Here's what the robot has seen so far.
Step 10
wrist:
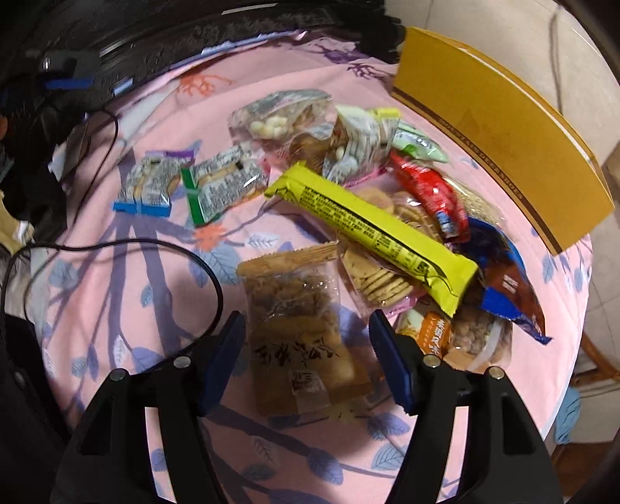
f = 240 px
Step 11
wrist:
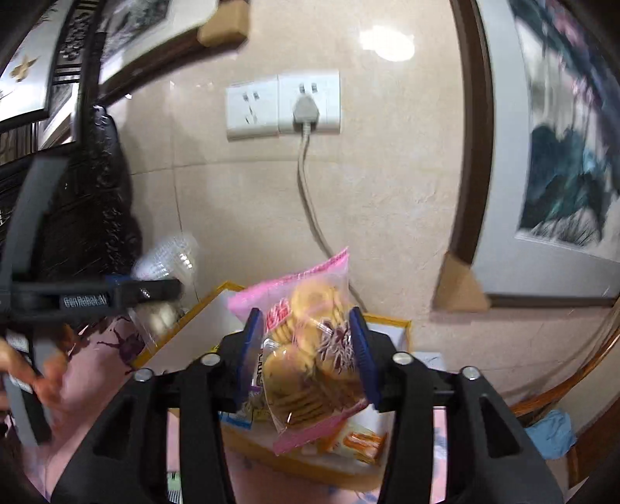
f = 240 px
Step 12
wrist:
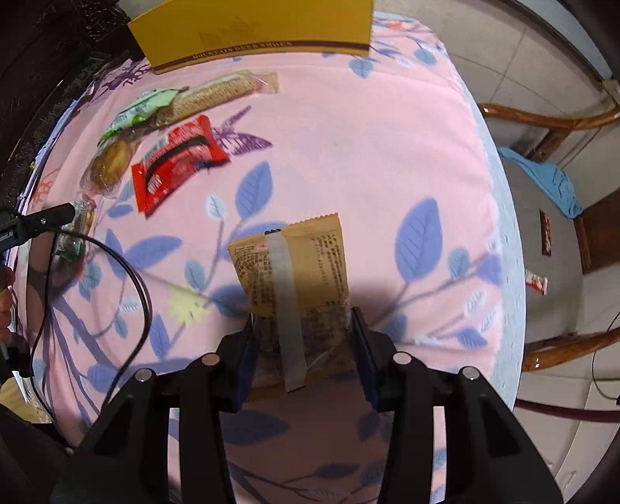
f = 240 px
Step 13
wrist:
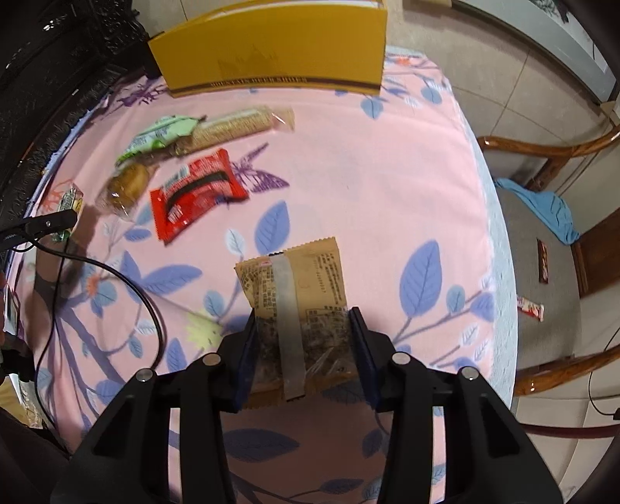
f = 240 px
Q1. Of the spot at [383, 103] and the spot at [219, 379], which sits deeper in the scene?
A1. spot at [383, 103]

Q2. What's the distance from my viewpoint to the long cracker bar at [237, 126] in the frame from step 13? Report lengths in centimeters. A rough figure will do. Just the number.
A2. 20

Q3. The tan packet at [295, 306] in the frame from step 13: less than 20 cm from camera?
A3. yes

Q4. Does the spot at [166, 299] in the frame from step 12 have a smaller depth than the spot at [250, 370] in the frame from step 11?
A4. no

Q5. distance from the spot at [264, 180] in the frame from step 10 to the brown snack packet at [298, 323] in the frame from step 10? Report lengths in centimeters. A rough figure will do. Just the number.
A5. 11

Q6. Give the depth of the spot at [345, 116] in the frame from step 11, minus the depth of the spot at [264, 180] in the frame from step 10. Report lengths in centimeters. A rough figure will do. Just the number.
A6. 10

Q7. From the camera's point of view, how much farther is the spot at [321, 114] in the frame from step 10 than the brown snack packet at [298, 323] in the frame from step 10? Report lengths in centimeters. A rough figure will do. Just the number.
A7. 7

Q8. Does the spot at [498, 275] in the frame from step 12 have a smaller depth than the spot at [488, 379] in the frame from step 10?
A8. no

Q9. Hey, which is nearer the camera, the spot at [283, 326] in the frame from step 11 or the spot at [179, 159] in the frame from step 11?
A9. spot at [283, 326] in the frame from step 11

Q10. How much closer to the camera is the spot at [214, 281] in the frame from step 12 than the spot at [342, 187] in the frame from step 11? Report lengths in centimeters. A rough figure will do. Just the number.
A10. 18

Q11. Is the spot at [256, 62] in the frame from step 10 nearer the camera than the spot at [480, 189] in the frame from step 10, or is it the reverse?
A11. spot at [480, 189] in the frame from step 10

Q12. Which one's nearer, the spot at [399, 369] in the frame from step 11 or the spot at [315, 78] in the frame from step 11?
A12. spot at [399, 369] in the frame from step 11

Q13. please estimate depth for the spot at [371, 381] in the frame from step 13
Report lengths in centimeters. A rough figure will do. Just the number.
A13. 7

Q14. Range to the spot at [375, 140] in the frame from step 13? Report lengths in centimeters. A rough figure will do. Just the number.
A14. 20

